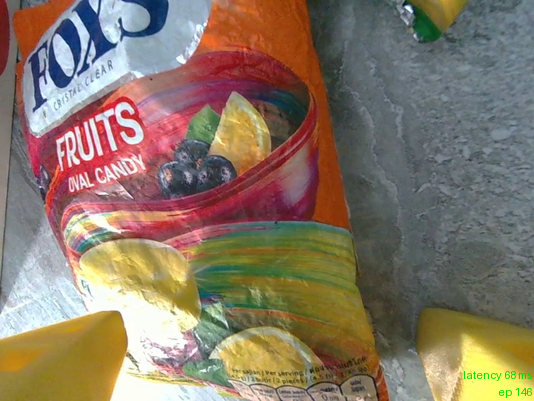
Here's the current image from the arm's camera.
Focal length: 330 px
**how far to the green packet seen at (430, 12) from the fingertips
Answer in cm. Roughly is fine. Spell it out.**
eight centimetres

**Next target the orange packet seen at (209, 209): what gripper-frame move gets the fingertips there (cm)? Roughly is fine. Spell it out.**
left by two centimetres, up by three centimetres and forward by zero centimetres

